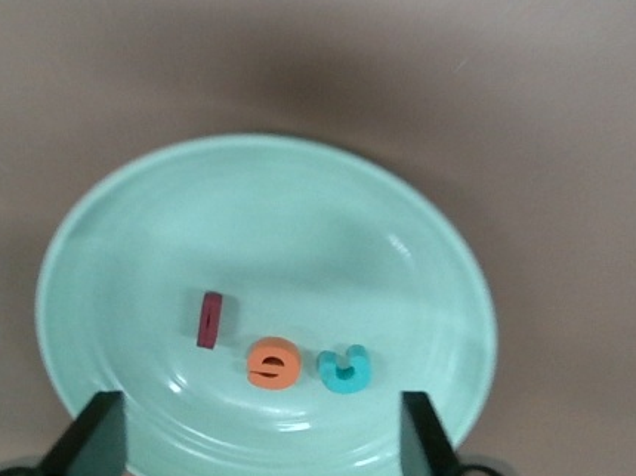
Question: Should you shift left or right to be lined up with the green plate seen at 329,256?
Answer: Right.

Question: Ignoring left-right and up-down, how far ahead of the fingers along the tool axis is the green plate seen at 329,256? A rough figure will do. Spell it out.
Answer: Ten centimetres.

